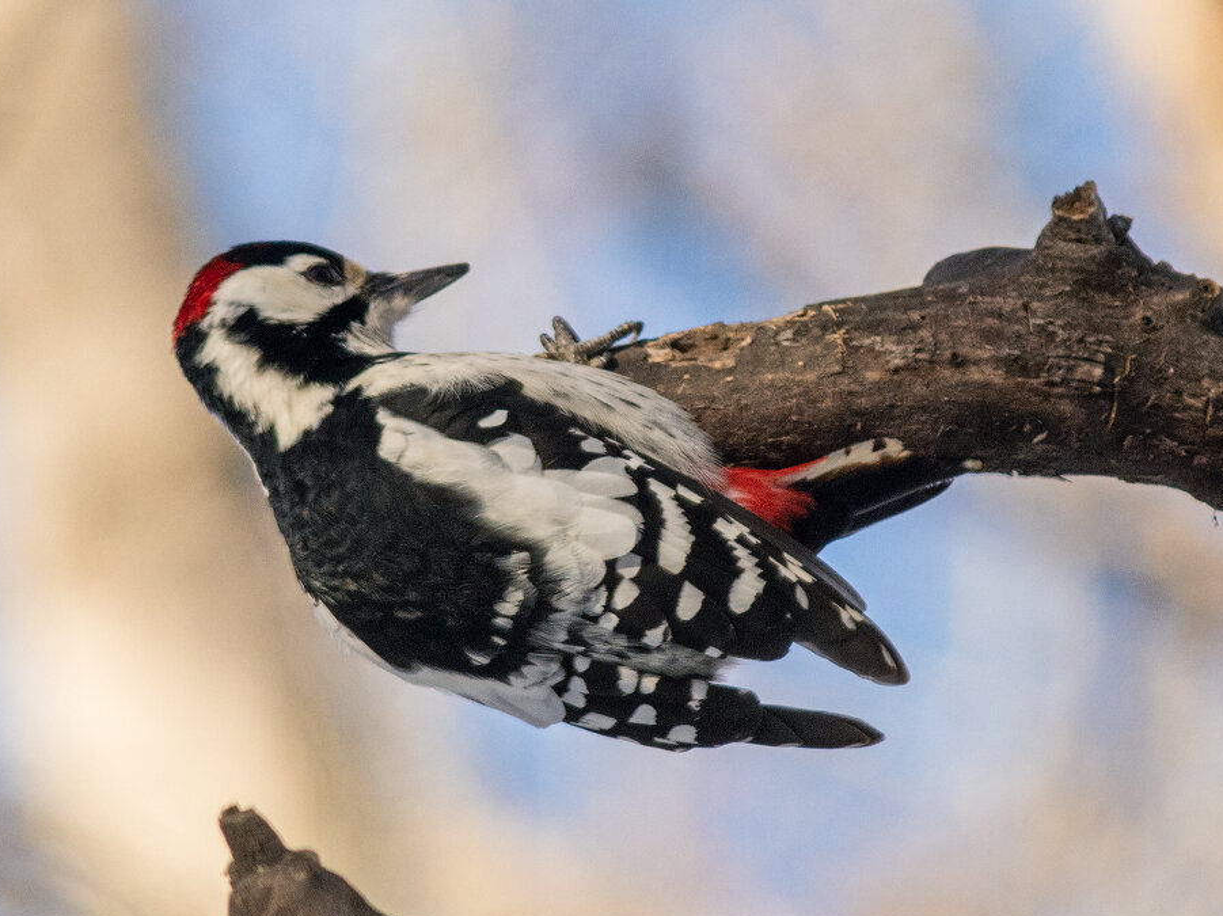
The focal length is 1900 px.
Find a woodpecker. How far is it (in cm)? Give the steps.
Location: (532, 509)
Edges: (174, 333), (904, 679)
Span in the image = √((904 - 174)² + (679 - 333)²) = 808 px
Real span ≈ 15.8 cm
Distance = focal length · real span / span in the image = 1900 · 15.8 / 808 = 37.2 cm
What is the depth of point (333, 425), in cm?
37.7
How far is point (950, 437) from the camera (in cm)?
38.8
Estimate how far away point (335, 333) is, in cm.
41.0
